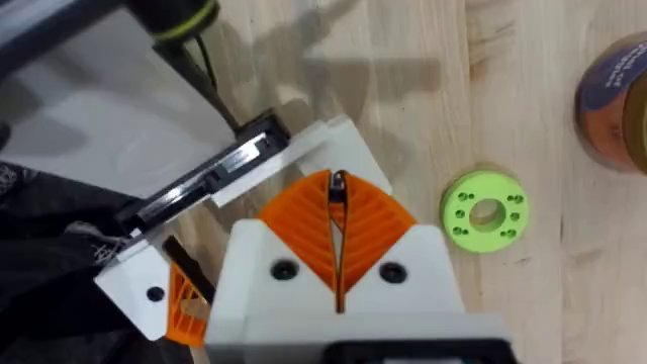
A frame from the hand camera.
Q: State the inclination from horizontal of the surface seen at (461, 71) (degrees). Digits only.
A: 0
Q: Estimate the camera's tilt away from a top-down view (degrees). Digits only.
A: 17
